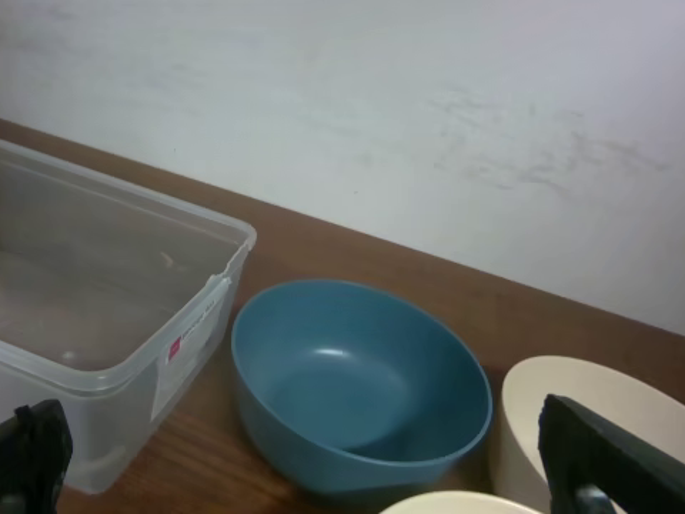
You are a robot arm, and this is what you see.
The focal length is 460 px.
Query: What advance is still needed to bring the fingertips level with the blue bowl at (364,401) in cm? Use a full sentence.
Result: In the pointing direction, the distance still to close between the jaws and the blue bowl is 20.1 cm.
Query: Looking at this frame, how far are the fingertips from the container at (86,327) in cm? Reply in plain English.
Result: Straight-line range from the fingertips to the container at (86,327): 30.7 cm.
Query: In which lateral direction, left or right, does the blue bowl sit relative to the gripper? Use a full sentence.
Result: To bring the tool in line with the blue bowl, nudge it right.
